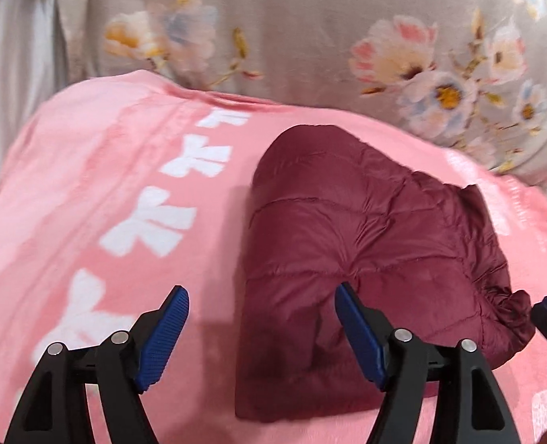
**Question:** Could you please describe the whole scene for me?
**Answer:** A folded, dark red quilted garment lies on pink fabric with a white printed pattern. Behind it is a greyish cloth decorated with flowers in pink, white, blue and yellow. Black gripper fingers with blue pads reach in from the bottom of the view.

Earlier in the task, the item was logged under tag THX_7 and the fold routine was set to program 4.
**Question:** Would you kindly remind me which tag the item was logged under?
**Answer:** It was tag THX_7.

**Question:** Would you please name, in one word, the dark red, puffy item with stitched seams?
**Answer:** Jacket

**Question:** Check whether the spot at (x=441, y=62) lies at a greater depth than the pink blanket seen at (x=100, y=200).
**Answer:** yes

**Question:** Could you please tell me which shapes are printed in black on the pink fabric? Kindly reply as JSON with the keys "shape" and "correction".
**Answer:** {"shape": "bows", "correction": "The shapes printed on the pink fabric are white, not black."}

